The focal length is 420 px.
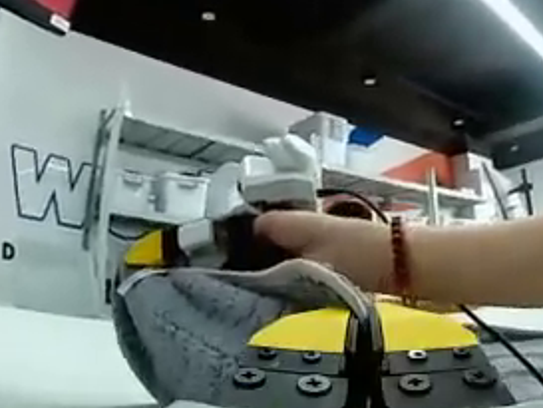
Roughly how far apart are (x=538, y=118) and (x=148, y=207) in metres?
4.759

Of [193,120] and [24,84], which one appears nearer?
[24,84]

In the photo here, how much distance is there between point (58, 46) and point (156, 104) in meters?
0.909

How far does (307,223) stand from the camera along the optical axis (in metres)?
0.333

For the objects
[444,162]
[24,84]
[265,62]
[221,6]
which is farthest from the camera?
[444,162]

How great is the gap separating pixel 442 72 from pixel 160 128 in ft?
9.119

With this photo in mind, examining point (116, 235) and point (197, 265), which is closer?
point (197, 265)

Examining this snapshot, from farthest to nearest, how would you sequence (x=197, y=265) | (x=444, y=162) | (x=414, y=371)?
1. (x=444, y=162)
2. (x=197, y=265)
3. (x=414, y=371)

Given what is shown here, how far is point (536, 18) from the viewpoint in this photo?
2912 mm

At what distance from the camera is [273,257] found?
357 millimetres

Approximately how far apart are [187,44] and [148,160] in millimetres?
1035

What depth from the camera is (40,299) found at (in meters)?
2.415

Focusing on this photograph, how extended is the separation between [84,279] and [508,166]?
575.0 centimetres

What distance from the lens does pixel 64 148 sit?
2703 mm

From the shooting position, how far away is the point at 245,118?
363.7cm

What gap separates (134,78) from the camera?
3.081 meters

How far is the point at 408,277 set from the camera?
0.283 m

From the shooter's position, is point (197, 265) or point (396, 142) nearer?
point (197, 265)

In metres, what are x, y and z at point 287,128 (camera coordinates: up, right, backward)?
(0.709, 0.146, -3.925)

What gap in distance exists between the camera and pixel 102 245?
216.4 centimetres

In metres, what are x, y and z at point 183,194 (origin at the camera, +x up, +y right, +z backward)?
(0.046, -0.527, -2.503)

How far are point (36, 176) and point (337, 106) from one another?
9.530 ft

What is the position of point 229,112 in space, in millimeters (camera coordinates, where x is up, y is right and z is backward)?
(771, -369, -3560)
